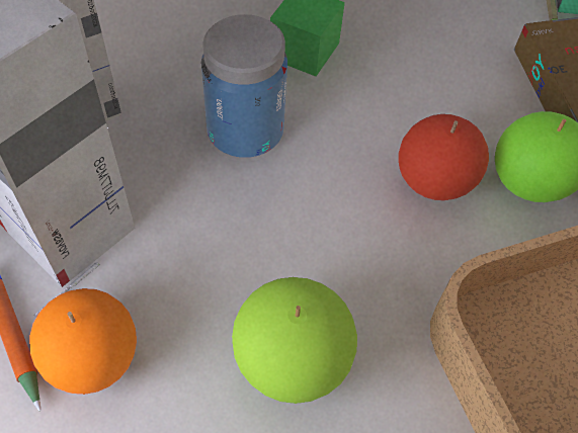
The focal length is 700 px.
the box near (16, 108) depth value (centimetres): 34.1
the block near (309, 27)–the box near (16, 108) distance (centimetres): 28.3
distance camera to the jar near (244, 84) (centimetres): 47.2
the block near (309, 27) depth (from camera) (centimetres): 55.9
